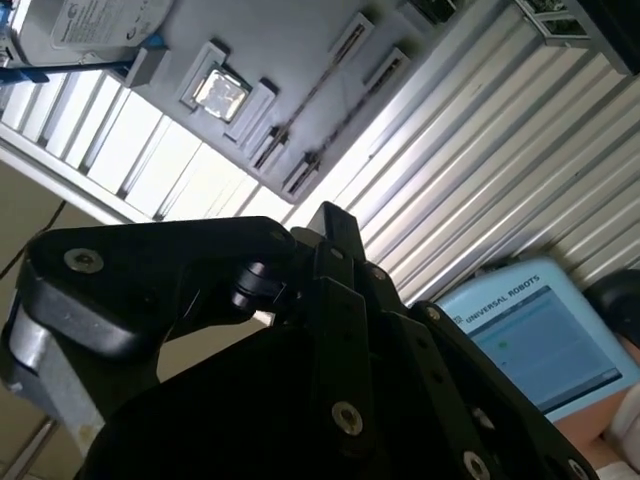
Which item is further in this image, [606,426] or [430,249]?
[606,426]

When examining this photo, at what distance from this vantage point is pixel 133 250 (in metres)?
0.083

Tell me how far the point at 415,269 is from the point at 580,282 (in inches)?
6.88

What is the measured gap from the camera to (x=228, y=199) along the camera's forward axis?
378mm

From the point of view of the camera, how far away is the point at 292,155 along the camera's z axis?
0.347 meters

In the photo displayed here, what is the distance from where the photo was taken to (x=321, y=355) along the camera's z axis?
0.072 metres

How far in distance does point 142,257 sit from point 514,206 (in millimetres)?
367

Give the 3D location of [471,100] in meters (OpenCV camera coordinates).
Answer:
(0.127, -0.116, 0.329)

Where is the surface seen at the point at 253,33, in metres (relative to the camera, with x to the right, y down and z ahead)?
(-0.051, -0.159, 0.304)

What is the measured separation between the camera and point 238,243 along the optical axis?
0.101 meters

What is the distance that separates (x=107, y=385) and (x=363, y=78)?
0.302 meters

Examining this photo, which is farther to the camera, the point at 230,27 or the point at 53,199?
the point at 53,199

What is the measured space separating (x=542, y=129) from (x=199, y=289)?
0.345 m

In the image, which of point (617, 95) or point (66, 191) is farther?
point (66, 191)

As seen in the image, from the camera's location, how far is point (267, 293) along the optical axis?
10.8cm

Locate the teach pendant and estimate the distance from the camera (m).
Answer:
[540,341], 0.410 m

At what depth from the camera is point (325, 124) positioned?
33.4cm

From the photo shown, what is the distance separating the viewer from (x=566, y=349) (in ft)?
1.353
